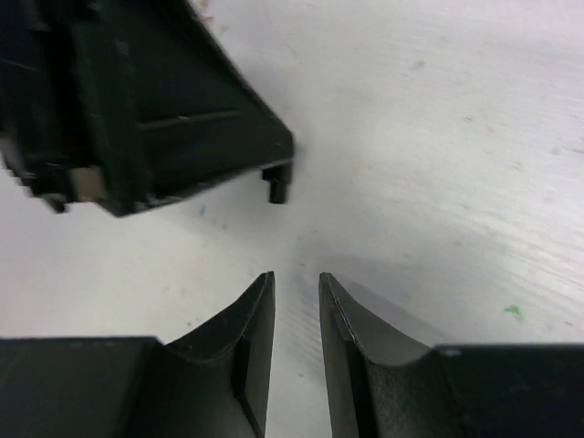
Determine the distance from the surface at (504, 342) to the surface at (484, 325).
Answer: 0.9 centimetres
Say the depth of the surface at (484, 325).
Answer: 14.1 centimetres
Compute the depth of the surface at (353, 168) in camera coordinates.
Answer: 17.0 centimetres
